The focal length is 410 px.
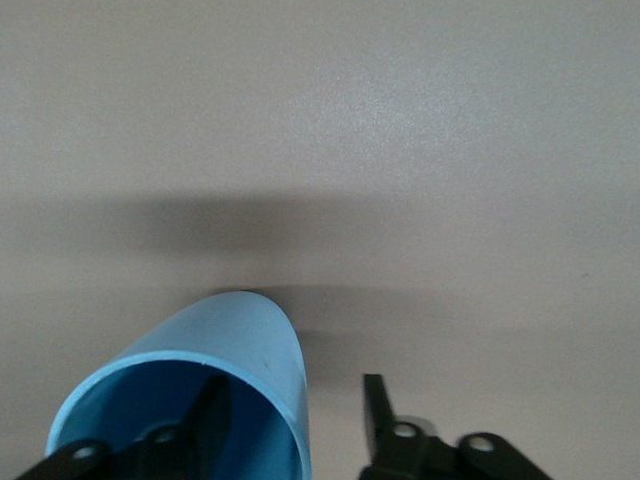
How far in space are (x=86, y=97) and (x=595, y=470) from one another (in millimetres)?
330

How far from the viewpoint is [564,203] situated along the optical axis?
199mm

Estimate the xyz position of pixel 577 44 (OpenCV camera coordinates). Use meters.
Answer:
(0.117, -0.089, 0.185)

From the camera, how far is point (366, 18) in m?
0.186

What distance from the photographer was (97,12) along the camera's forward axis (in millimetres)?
188

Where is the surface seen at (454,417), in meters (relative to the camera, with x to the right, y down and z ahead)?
(0.073, 0.097, 0.222)

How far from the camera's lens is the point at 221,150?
199 mm

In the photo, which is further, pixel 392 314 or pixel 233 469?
pixel 392 314

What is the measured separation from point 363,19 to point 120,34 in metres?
0.112

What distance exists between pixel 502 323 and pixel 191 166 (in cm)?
17.6

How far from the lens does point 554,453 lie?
0.736 ft

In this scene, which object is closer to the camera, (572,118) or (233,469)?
(233,469)

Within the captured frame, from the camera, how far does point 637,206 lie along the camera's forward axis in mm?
198

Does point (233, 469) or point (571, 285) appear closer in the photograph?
point (233, 469)

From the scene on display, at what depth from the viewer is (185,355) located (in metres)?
0.120

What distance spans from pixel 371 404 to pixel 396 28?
6.29 inches

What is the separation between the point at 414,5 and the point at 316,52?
0.048 metres

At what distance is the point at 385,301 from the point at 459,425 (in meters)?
0.083

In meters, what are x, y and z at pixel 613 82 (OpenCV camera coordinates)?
(0.135, -0.072, 0.188)

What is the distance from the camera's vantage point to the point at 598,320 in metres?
0.209

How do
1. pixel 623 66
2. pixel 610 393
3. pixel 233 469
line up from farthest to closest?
pixel 610 393, pixel 623 66, pixel 233 469

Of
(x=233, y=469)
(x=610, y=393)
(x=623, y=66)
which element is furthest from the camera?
(x=610, y=393)

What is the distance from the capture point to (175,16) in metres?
0.188
